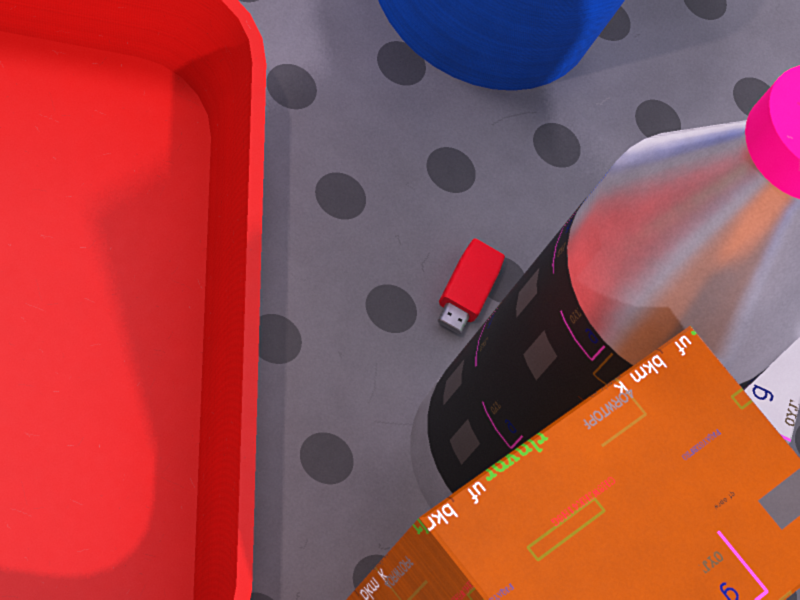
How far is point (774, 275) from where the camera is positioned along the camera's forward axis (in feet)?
2.143

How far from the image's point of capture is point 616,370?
2.245ft

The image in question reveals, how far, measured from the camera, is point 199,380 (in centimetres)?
77.1

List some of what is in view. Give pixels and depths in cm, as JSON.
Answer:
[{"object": "plug", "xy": [469, 285], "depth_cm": 81.3}]

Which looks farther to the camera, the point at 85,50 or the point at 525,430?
the point at 85,50

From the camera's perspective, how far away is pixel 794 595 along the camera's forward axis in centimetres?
80.9

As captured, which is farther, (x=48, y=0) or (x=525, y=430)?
(x=48, y=0)

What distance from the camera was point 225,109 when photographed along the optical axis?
797 millimetres

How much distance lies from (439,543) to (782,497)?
89mm

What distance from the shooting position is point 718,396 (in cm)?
64.2

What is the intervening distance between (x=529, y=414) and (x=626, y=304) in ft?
0.214

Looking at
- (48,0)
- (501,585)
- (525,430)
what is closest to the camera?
(501,585)

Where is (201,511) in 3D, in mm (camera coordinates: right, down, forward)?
(-55, 59, 746)

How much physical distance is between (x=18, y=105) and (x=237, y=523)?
0.160 metres

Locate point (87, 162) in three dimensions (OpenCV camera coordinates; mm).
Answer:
(-92, -40, 791)

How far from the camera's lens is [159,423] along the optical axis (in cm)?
76.0

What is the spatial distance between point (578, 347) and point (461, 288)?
12.6 centimetres

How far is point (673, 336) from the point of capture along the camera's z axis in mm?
663
